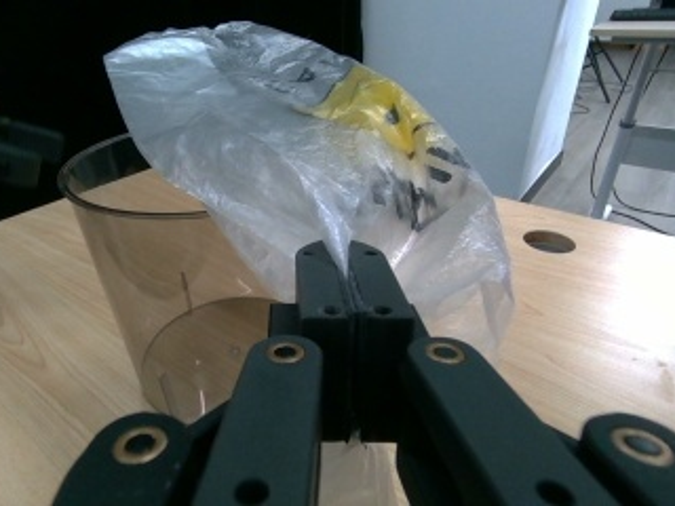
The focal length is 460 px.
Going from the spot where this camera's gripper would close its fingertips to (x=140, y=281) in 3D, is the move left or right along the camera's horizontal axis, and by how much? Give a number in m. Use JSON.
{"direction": "left", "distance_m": 0.098}

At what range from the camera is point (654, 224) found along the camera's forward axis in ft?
6.09

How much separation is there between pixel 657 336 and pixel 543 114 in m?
1.65

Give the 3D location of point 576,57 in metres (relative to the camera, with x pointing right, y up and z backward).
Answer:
(1.000, 0.820, -2.010)

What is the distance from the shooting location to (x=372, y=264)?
9.6 cm

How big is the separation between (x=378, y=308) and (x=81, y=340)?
349 millimetres

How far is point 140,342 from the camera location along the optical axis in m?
0.26

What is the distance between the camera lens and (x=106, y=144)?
0.881ft

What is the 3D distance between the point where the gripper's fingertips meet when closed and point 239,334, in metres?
0.15

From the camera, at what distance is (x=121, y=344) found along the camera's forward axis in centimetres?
34.9

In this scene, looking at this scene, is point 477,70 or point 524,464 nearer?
point 524,464

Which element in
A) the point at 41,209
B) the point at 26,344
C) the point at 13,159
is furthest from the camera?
the point at 41,209

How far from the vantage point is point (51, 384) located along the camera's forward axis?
311mm

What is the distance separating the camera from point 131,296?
0.23 meters

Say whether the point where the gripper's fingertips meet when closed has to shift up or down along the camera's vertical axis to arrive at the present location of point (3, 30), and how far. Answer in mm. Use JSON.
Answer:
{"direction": "up", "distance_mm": 496}

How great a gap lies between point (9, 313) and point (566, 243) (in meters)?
0.54

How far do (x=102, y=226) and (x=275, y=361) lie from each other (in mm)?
178

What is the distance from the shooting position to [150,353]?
0.26m

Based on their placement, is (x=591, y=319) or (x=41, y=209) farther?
(x=41, y=209)

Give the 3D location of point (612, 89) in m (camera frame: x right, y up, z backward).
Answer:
(2.131, 1.274, -3.751)

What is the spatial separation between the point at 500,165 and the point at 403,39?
0.62 metres

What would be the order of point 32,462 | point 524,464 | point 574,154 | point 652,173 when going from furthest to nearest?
point 574,154 → point 652,173 → point 32,462 → point 524,464

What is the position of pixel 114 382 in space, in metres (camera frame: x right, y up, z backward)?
(-0.159, -0.093, -0.314)

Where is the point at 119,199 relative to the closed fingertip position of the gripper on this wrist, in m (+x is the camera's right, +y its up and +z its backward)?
(-0.136, 0.040, -0.165)

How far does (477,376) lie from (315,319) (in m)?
0.03

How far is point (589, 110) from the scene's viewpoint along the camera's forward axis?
10.808 ft

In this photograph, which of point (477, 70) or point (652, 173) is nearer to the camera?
point (477, 70)
